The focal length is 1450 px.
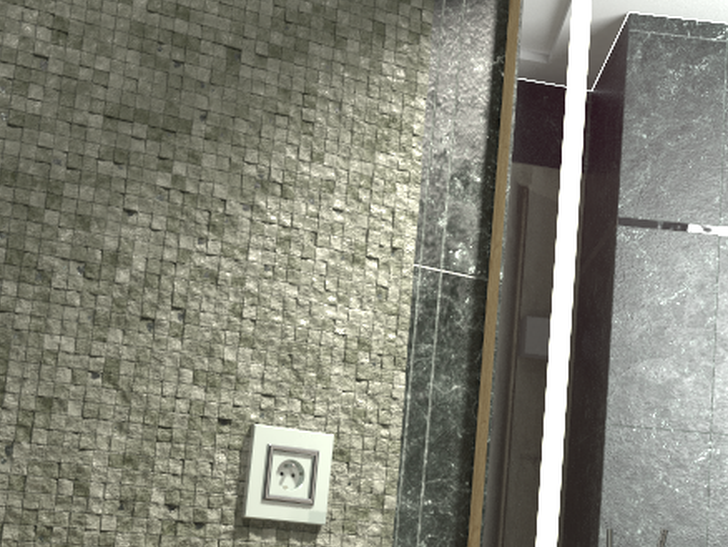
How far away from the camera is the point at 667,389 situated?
7.67 ft

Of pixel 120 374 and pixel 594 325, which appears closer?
pixel 120 374

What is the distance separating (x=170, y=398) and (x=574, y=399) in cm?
64

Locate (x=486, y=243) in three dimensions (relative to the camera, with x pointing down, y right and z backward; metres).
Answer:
(-0.05, 0.19, -2.28)

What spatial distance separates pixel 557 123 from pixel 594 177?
106 mm

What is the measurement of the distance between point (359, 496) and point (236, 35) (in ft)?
2.25

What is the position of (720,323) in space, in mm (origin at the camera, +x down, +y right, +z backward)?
(84, 604, -2412)

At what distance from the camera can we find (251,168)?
83.1 inches

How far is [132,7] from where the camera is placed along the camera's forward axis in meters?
2.06

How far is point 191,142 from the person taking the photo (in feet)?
6.81

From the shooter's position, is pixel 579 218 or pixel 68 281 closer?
pixel 68 281

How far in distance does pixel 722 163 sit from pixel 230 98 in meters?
0.88

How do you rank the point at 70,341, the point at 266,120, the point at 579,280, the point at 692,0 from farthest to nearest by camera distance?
the point at 692,0 → the point at 579,280 → the point at 266,120 → the point at 70,341

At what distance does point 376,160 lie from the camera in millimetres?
2204

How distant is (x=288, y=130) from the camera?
2.14 m

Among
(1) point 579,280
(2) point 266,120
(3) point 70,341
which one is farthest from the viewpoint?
(1) point 579,280

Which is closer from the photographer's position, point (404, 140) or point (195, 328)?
point (195, 328)

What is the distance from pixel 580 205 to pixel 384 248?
0.35 m

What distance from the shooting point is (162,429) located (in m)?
1.99

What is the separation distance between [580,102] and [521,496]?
0.65m

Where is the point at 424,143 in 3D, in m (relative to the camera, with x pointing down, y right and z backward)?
(-0.20, 0.10, -2.25)

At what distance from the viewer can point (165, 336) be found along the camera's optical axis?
201cm

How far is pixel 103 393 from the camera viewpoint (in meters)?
1.96
